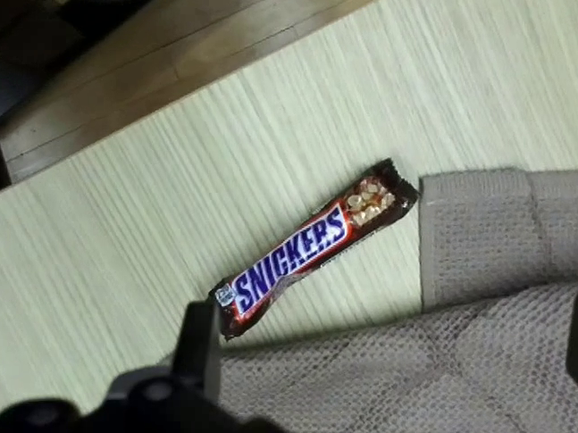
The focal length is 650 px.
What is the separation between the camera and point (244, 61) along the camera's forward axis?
1.112m

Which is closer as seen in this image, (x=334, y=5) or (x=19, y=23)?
(x=19, y=23)

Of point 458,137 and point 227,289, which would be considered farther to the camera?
point 458,137

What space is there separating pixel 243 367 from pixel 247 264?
0.060 m

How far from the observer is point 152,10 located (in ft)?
3.560

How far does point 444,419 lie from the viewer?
0.392 meters

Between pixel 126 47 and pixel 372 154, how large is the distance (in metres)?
0.815

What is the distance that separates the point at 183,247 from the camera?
38.0 centimetres

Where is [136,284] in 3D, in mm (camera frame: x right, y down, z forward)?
(-90, 40, 380)

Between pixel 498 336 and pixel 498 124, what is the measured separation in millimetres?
123

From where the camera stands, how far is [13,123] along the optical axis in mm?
1092

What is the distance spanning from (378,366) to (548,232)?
13.0 centimetres

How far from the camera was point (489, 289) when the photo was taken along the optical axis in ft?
1.310

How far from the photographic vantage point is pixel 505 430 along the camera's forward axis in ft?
1.294

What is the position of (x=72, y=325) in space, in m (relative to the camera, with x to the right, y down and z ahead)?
(-0.128, 0.065, 0.380)

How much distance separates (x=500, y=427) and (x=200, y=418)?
340 millimetres

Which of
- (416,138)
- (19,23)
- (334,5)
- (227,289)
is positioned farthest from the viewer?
(334,5)

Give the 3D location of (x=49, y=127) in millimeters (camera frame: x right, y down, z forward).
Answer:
(-404, -150, 1099)

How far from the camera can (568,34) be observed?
382 mm

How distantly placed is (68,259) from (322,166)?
0.515 ft

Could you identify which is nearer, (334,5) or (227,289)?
(227,289)

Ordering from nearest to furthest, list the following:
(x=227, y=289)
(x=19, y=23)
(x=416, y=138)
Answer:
(x=227, y=289), (x=416, y=138), (x=19, y=23)

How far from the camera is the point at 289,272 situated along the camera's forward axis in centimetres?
35.4
